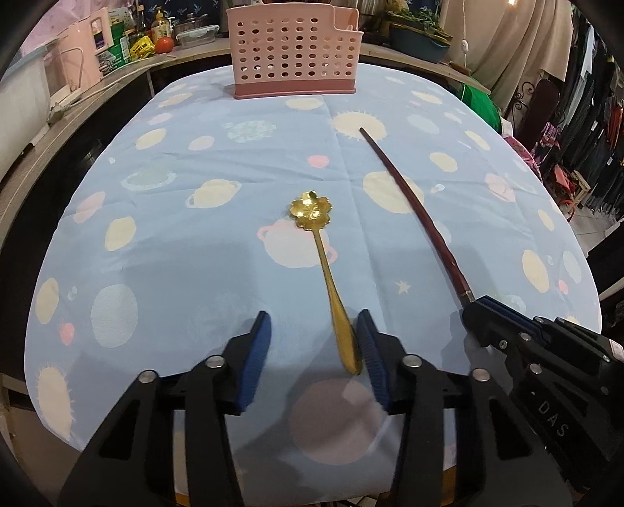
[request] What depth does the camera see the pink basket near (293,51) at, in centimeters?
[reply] 23.5 centimeters.
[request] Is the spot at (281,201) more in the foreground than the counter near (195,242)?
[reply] Nope.
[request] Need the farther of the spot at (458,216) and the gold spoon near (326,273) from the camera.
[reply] The spot at (458,216).
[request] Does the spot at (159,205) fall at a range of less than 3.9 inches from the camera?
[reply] Nope.
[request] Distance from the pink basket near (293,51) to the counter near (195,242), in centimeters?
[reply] 28.0 centimeters.
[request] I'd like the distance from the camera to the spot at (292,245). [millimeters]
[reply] 153 millimeters.
